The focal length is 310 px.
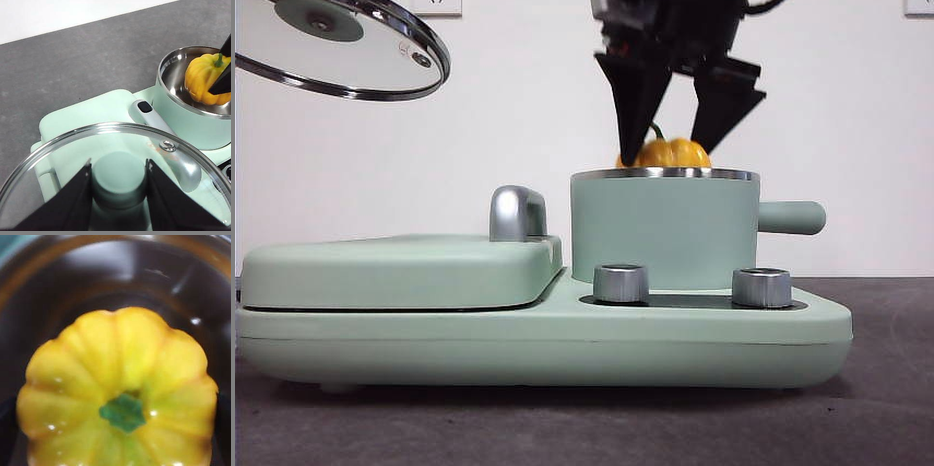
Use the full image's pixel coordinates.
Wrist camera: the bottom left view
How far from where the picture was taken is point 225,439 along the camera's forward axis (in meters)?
0.108

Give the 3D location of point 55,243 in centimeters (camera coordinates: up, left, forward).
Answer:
(4.6, 2.6, 13.4)

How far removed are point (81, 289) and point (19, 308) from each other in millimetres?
34

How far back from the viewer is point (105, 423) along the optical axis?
9.9 centimetres

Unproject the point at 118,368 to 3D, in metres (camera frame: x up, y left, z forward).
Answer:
(-0.006, -0.001, 0.101)

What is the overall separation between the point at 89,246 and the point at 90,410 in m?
0.077

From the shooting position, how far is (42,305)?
0.525 ft

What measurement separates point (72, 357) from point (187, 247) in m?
0.073

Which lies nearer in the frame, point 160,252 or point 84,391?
point 84,391

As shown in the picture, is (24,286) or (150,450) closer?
(150,450)

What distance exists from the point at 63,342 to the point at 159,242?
0.217ft

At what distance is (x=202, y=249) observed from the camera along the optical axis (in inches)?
5.25

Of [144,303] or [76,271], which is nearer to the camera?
[76,271]

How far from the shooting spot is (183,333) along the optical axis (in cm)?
11.2

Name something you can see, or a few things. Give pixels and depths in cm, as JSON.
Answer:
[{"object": "pumpkin", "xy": [119, 400], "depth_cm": 9.9}]

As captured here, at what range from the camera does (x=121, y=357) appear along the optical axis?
102 millimetres

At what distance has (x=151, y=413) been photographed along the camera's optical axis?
0.101m

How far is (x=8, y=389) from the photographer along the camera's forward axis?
166 mm
